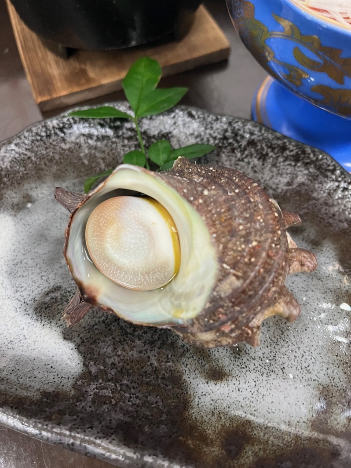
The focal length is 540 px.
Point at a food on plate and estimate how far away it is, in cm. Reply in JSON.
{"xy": [184, 253], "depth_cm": 19.5}
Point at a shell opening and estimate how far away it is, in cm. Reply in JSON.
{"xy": [190, 254], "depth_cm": 19.0}
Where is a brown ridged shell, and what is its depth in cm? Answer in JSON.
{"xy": [236, 255], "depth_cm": 18.0}
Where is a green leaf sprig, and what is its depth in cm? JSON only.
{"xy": [146, 107], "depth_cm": 23.1}
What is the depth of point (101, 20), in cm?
25.0
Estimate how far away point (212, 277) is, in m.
0.181
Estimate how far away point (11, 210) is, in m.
0.243
